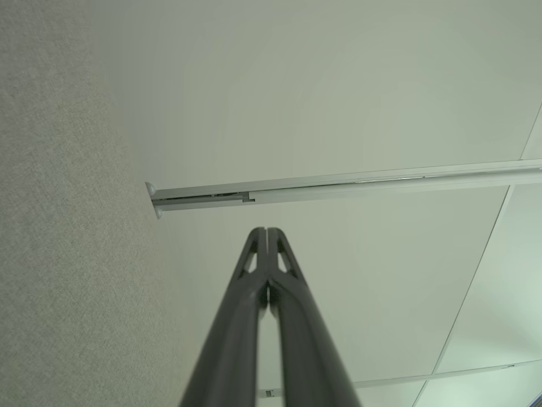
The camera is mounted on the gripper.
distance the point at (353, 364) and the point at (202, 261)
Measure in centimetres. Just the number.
85.5
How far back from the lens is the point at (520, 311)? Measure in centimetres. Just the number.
104.7
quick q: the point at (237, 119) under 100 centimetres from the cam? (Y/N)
Y
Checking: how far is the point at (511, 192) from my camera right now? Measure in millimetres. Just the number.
793
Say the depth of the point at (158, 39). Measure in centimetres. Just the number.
58.6
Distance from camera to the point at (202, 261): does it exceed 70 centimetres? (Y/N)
Y
